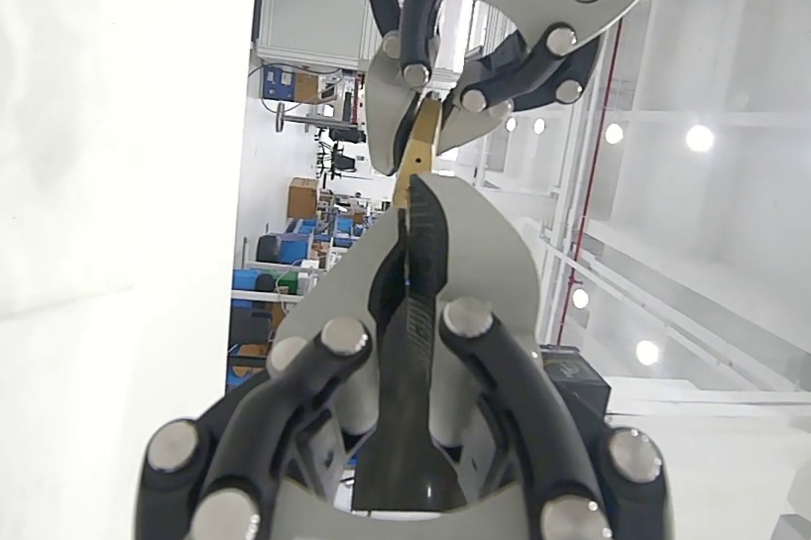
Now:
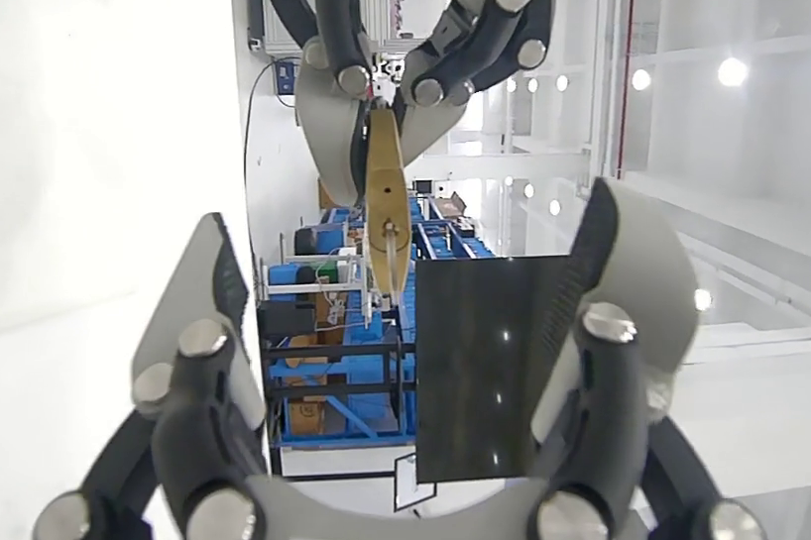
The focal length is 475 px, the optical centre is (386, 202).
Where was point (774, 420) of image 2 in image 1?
[706, 479]
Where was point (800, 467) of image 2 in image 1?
[726, 527]
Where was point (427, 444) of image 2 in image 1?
[367, 469]
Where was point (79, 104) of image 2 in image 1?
[111, 93]
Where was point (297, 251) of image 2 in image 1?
[259, 257]
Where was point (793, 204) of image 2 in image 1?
[743, 271]
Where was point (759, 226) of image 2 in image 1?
[710, 288]
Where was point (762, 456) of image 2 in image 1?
[692, 513]
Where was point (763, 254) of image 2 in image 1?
[711, 315]
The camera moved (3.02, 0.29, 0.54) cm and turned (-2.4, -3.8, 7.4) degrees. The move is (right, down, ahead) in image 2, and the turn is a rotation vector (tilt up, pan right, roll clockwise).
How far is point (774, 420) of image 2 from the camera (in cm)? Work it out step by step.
In image 1: (706, 479)
Lens distortion: too large to triangulate
Depth: about 329.9 cm
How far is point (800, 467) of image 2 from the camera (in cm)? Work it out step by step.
In image 1: (726, 527)
Lens distortion: too large to triangulate
Depth: about 342.2 cm
